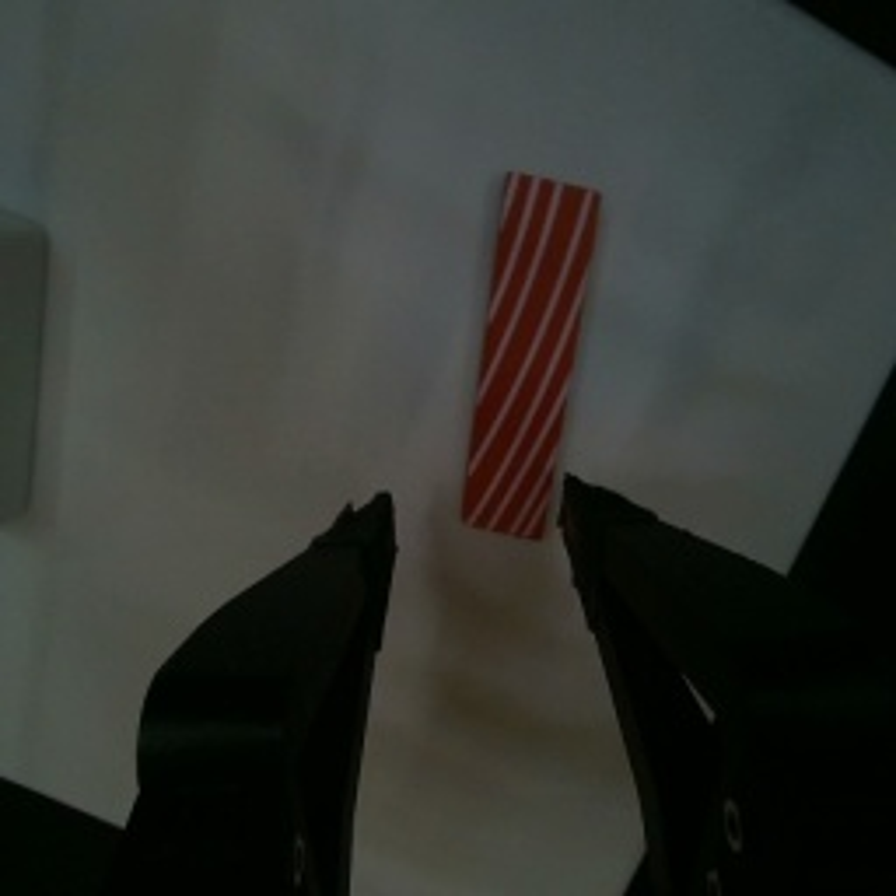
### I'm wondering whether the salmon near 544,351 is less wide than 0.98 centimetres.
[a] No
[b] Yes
a

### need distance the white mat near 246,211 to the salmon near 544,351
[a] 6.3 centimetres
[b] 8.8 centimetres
b

